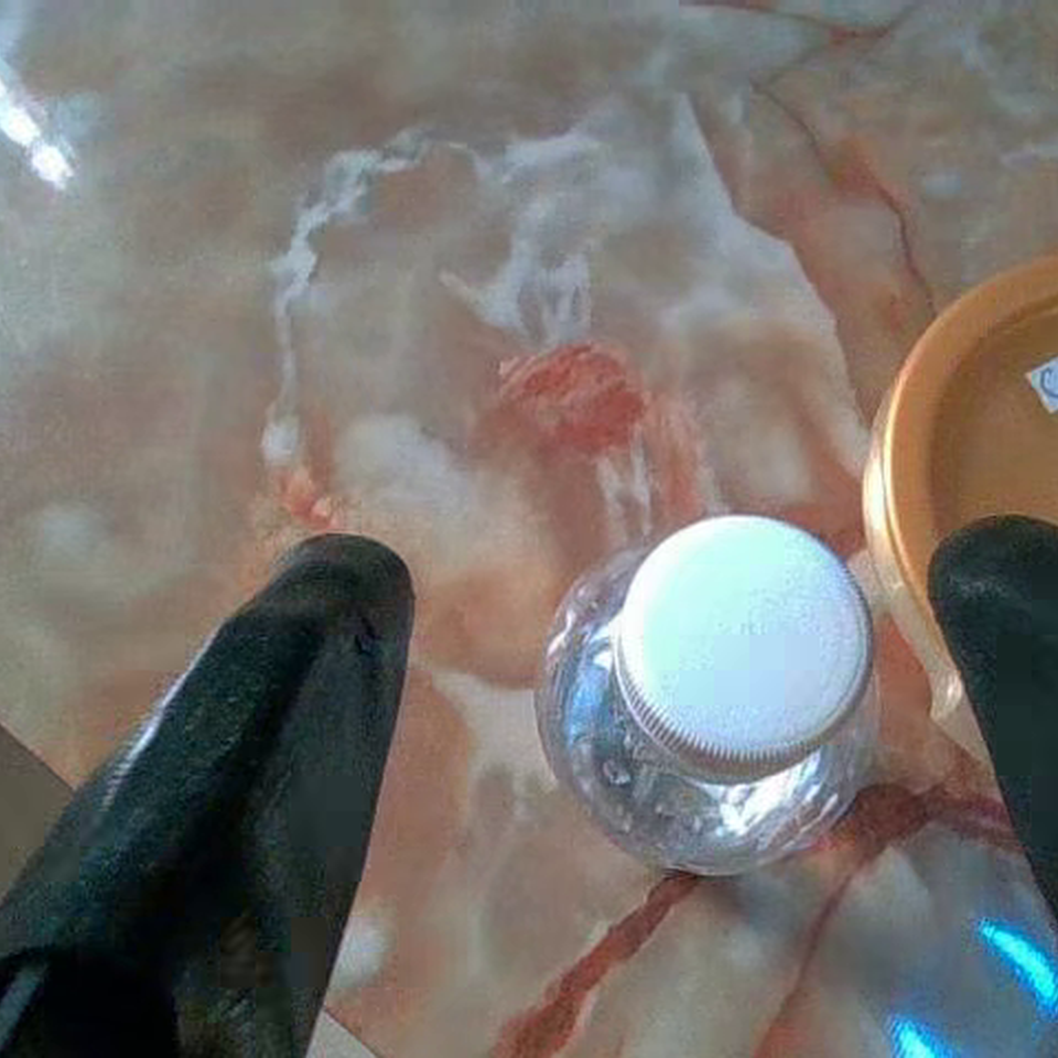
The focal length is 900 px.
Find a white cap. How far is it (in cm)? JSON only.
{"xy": [743, 644], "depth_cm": 10.4}
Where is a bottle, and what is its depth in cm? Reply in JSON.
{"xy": [704, 699], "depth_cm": 10.2}
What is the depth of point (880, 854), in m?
0.23
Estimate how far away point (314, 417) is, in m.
0.26
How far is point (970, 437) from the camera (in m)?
0.21
